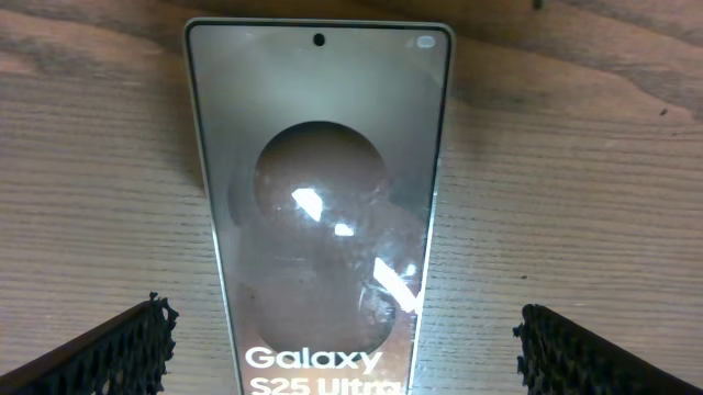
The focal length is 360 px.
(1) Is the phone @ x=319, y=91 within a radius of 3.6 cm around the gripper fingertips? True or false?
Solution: false
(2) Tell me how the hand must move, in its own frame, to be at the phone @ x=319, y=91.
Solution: 0.9 cm to the left, then 5.4 cm up, then 3.8 cm forward
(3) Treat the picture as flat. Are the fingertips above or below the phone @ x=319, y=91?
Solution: below
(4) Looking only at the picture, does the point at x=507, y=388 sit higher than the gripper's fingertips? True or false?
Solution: false
